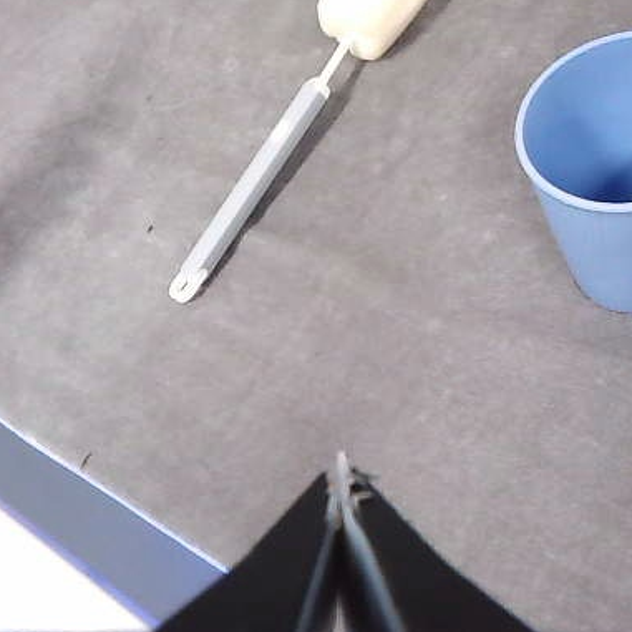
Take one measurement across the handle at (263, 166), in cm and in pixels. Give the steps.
True span ≈ 16.5 cm
Endpoints: (175, 300), (321, 81)
Apparent span = √((321 - 175)² + (300 - 81)²) = 263 px
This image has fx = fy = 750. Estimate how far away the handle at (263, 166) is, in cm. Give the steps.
Depth = focal length × true span / apparent span = 750 × 16.5 / 263 = 47.1 cm
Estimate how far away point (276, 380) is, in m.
0.409
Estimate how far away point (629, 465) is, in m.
0.329
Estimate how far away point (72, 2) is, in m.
0.633
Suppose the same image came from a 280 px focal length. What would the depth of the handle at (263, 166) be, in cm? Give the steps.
Depth = focal length × true span / apparent span = 280 × 16.5 / 263 = 17.6 cm
